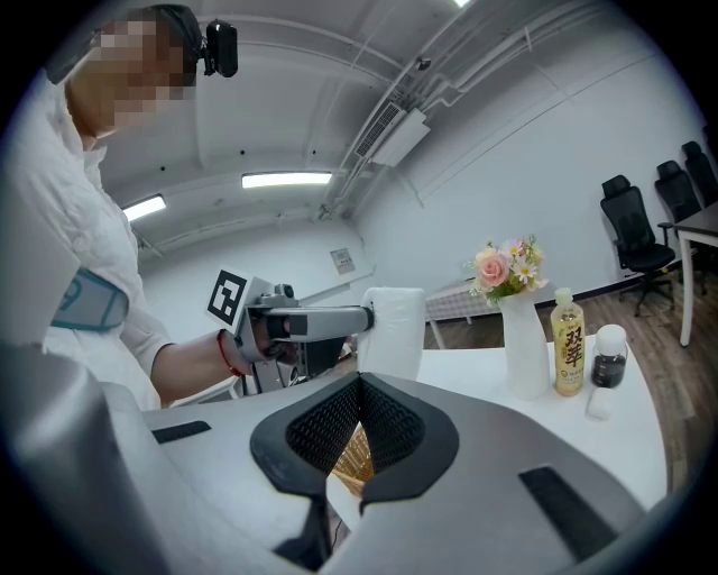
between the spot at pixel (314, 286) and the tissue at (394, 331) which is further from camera The spot at pixel (314, 286).
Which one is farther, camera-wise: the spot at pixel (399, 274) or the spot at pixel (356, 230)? The spot at pixel (356, 230).
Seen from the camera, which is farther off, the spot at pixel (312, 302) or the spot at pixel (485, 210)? The spot at pixel (312, 302).
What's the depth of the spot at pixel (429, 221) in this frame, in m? Around 2.5 metres.
